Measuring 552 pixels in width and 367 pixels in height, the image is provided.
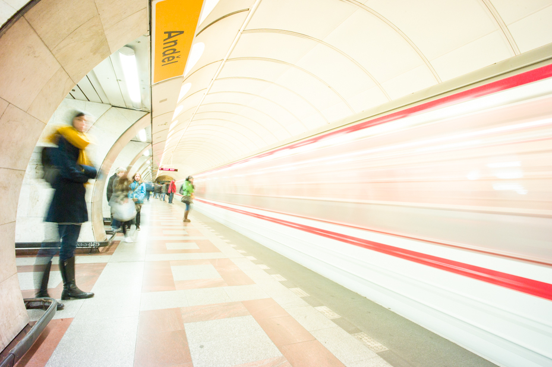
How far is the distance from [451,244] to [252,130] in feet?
39.0

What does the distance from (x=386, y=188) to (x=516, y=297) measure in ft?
5.47

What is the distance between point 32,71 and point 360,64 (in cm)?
634

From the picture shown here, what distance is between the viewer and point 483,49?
4.88 m

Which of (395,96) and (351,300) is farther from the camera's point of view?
(395,96)

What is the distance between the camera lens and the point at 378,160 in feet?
11.6

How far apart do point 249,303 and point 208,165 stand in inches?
987

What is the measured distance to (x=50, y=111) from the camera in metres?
2.33

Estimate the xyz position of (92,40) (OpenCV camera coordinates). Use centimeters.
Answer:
(-158, -123, 230)

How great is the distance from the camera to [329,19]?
5556mm

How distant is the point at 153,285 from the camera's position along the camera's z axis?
12.0 ft

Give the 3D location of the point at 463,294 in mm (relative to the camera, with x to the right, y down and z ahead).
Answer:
(1702, 1008, 2296)

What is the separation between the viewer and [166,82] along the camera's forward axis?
5.08 meters

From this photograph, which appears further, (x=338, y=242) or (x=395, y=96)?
(x=395, y=96)

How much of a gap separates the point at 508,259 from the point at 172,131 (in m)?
13.1

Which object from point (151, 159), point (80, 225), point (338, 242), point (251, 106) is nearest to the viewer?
point (80, 225)

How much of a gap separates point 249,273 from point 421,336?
2.66 m

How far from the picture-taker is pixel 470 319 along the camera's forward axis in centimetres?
226

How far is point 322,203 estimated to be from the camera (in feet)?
16.1

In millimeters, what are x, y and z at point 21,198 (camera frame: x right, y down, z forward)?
(-4381, 262, 4636)

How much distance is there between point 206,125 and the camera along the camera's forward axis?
47.8ft

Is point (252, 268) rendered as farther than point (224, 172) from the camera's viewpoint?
No

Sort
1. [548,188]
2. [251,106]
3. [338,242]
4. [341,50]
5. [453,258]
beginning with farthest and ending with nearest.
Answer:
[251,106] → [341,50] → [338,242] → [453,258] → [548,188]
